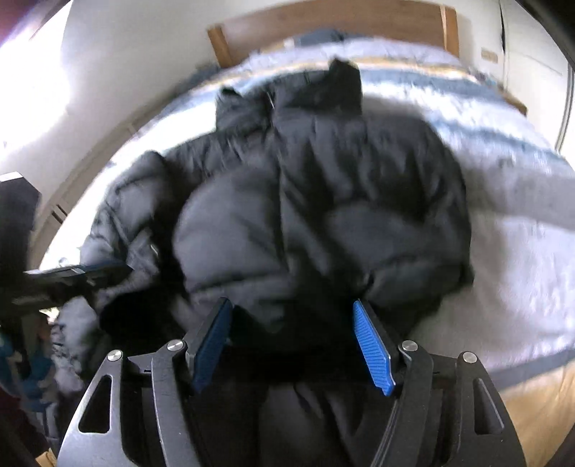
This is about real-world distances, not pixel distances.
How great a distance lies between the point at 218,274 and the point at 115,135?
1772 mm

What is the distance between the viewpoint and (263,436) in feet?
0.323

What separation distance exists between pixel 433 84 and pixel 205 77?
1.556m

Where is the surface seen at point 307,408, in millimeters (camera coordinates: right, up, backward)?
(11, -103, -113)

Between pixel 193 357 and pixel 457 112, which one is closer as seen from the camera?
pixel 193 357

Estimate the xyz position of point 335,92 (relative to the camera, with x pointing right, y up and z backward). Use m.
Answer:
(0.083, 0.277, -0.331)

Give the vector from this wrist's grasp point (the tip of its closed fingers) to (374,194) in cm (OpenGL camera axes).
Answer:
(5.7, 7.1, -1.3)

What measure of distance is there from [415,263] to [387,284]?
21 mm

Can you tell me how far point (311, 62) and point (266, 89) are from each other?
35.86 inches

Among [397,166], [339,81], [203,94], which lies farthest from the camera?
[203,94]

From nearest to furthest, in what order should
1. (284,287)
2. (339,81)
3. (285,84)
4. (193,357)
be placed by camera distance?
(193,357) → (284,287) → (339,81) → (285,84)

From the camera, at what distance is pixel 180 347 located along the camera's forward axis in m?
0.070

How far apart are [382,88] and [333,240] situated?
2.174 feet

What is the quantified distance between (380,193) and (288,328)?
107 mm

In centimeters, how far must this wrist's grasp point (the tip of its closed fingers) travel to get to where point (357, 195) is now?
8.5

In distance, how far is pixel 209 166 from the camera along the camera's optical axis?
31.8cm

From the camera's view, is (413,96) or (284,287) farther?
(413,96)

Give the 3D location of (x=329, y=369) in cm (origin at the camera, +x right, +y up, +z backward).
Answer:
(2.6, -8.2, -12.9)

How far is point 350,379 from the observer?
4.88 inches

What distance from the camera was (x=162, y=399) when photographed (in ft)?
0.148

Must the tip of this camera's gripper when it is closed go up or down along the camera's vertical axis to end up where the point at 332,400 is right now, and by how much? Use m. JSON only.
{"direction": "down", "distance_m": 0.063}

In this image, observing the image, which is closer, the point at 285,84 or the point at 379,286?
the point at 379,286

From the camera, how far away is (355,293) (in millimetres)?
117

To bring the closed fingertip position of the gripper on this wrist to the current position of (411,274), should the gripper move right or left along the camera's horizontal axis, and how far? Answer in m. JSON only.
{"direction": "right", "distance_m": 0.068}

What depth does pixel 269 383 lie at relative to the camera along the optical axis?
126 mm

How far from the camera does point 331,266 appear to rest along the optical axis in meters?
0.114

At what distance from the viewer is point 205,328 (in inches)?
3.33
